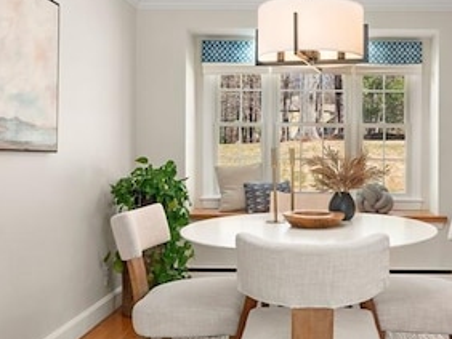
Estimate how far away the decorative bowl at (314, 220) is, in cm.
252.9
